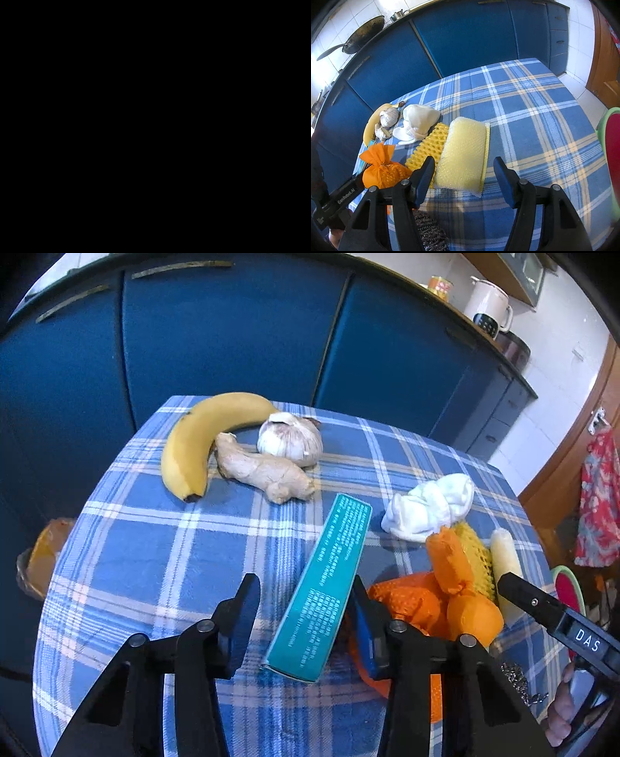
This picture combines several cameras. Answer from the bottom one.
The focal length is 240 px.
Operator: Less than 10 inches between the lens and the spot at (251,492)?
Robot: yes
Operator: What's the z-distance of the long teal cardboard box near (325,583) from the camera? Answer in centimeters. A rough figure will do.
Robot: 9 centimeters
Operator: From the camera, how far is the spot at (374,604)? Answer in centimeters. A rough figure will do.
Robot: 9 centimeters
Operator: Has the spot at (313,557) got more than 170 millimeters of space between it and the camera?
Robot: no
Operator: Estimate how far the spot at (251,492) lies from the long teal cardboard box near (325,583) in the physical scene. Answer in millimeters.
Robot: 105 millimeters
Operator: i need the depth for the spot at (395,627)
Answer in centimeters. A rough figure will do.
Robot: 7 centimeters
